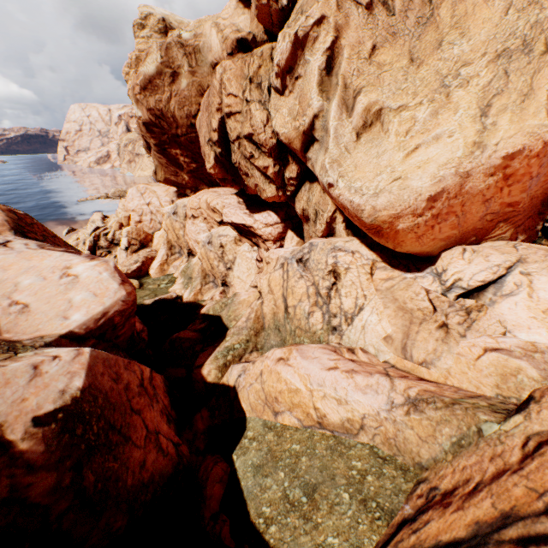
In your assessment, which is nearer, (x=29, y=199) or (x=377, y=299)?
(x=377, y=299)

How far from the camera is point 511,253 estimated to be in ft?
39.5

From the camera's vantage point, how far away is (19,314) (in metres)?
10.5

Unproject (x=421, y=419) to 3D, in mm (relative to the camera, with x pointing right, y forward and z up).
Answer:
(4498, 8344, -4420)

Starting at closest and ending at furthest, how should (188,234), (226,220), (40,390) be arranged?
(40,390) → (226,220) → (188,234)

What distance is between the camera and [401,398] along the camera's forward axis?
9234mm

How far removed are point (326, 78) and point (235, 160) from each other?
8480 millimetres

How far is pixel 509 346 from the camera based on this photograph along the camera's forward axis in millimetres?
10227

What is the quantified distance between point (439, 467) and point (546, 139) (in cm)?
1200

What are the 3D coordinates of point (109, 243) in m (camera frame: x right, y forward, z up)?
(-25.32, 42.09, 4.67)

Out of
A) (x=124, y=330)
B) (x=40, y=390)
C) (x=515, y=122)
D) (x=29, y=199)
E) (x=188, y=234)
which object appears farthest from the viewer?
(x=29, y=199)

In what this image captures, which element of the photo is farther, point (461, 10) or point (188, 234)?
point (188, 234)

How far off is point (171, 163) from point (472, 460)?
35.2m

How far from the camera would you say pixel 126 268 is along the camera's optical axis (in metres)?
36.4

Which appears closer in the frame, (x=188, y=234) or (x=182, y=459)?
(x=182, y=459)

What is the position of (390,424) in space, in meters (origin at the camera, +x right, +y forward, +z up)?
(3.82, 9.02, -4.95)

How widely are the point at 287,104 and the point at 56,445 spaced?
16527 mm

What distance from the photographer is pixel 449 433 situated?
25.1ft

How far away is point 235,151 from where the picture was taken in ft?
61.5

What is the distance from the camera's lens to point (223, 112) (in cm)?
1762

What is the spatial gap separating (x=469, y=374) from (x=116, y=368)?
1260cm

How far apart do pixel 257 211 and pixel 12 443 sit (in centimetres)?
2004

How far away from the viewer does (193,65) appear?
77.7 ft
